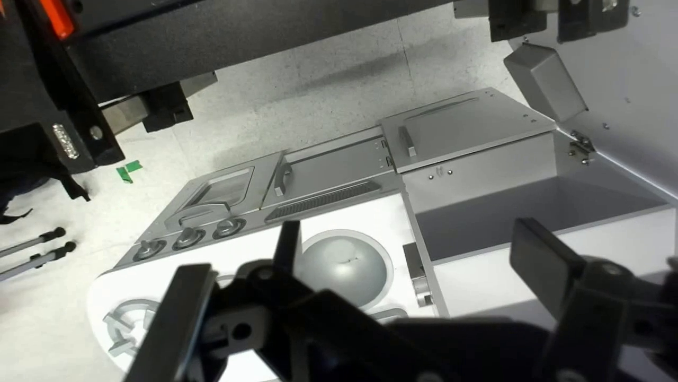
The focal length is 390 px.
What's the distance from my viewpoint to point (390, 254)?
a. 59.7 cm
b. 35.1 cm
a.
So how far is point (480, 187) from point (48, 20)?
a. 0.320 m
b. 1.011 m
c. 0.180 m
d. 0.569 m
d.
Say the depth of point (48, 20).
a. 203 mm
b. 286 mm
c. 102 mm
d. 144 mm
a.
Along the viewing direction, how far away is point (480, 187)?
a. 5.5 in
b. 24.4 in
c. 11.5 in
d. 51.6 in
b.
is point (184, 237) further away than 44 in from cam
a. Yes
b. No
b.
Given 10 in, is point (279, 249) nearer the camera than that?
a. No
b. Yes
b.
